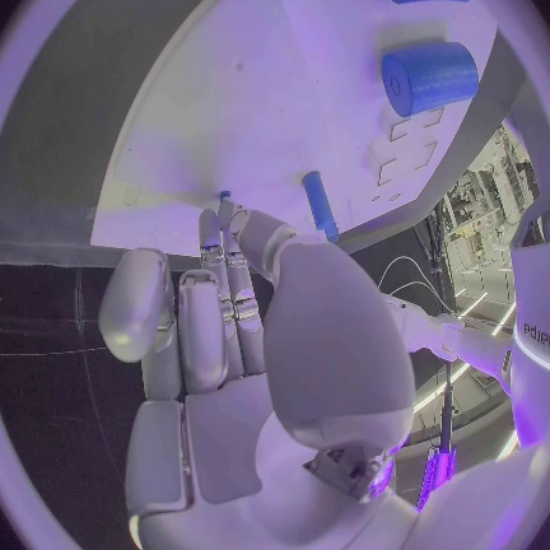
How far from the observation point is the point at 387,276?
0.698 metres

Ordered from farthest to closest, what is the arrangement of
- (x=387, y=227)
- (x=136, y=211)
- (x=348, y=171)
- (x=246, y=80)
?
(x=387, y=227) → (x=348, y=171) → (x=136, y=211) → (x=246, y=80)

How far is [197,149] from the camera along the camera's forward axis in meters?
0.095

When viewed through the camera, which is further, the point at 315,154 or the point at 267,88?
the point at 315,154

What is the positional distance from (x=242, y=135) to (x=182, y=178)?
5.4 centimetres

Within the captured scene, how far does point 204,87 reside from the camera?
6.2 centimetres

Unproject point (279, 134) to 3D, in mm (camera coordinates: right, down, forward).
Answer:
(3, -79, 104)

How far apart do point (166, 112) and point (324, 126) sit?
0.341 ft

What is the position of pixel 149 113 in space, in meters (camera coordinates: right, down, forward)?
(-0.067, -0.068, 0.061)

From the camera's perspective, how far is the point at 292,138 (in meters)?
0.110

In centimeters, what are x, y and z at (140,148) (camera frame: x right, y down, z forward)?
(-8.3, -6.2, 7.5)

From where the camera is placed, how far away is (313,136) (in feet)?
0.369

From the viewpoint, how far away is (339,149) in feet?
0.425

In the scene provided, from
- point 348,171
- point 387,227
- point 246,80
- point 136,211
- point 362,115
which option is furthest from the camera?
point 387,227

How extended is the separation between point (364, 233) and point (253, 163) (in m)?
0.440

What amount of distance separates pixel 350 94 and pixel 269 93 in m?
0.055

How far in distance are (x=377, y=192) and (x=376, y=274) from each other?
62.1 centimetres

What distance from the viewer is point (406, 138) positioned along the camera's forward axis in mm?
106

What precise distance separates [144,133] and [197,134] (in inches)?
1.30

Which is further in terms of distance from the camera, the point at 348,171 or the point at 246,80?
the point at 348,171

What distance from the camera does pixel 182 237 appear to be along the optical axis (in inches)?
7.47

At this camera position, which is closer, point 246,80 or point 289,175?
point 246,80

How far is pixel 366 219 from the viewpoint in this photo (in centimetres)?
32.7
